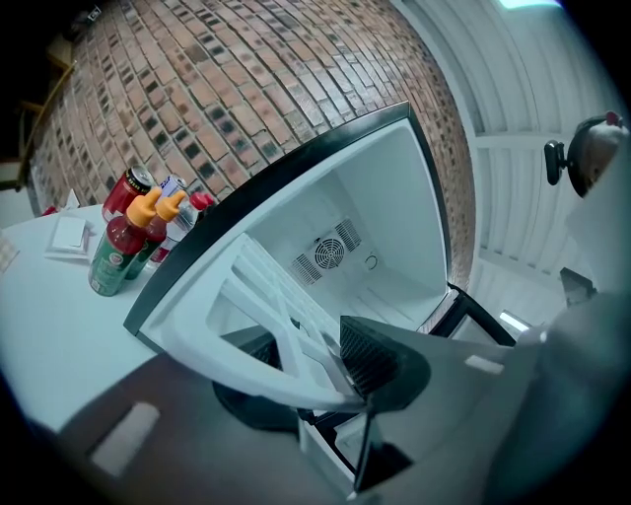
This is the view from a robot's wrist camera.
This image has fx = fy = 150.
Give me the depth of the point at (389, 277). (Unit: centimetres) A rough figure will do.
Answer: approx. 42 cm
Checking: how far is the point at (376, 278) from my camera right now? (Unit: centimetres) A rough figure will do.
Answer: approx. 44 cm
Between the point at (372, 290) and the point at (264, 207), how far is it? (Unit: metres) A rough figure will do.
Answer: approx. 0.40 m
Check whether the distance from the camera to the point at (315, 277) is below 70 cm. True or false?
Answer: true
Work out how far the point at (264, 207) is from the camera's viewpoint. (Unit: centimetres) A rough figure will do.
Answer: approx. 11 cm
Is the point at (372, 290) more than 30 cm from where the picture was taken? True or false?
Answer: true
